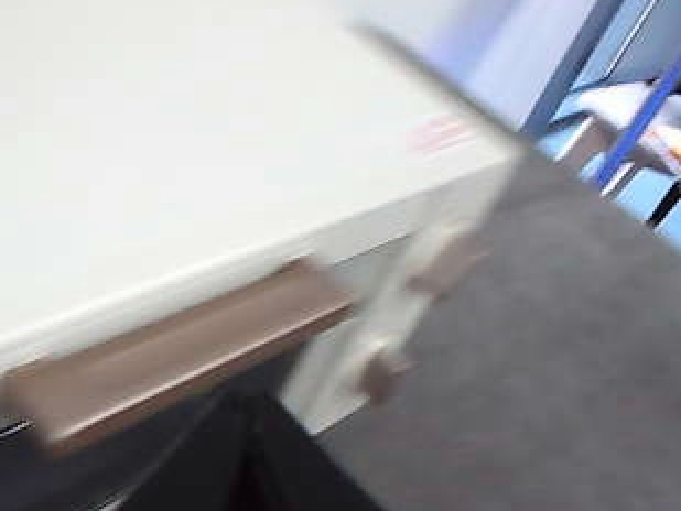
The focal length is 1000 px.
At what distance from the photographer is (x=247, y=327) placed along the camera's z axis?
32.1 cm

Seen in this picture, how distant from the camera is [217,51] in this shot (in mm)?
427

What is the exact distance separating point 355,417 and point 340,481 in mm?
502

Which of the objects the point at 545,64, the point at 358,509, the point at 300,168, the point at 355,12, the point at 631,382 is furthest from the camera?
the point at 545,64

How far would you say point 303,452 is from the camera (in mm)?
110

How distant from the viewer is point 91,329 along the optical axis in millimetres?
284

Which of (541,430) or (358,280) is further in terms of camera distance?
(541,430)

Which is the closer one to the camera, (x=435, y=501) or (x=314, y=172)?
(x=314, y=172)

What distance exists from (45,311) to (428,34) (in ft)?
3.397

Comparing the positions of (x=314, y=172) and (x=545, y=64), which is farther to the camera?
(x=545, y=64)

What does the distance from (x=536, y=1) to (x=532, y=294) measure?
77.9 centimetres

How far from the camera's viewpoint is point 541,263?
827 millimetres

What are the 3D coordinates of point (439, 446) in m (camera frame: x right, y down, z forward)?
(0.058, 0.114, 0.611)

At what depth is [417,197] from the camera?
16.10 inches

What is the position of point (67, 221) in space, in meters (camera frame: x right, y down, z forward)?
(-0.084, -0.010, 0.303)

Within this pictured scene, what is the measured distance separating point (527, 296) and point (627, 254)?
0.536 ft

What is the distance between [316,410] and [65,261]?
0.245 meters

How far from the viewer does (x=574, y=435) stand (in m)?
0.670

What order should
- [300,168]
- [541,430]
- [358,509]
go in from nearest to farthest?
[358,509]
[300,168]
[541,430]

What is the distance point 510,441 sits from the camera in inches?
25.21

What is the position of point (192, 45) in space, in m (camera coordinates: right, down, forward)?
(-0.063, -0.091, 0.424)

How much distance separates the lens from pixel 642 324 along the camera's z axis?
813 millimetres

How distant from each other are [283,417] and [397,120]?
33.7 centimetres
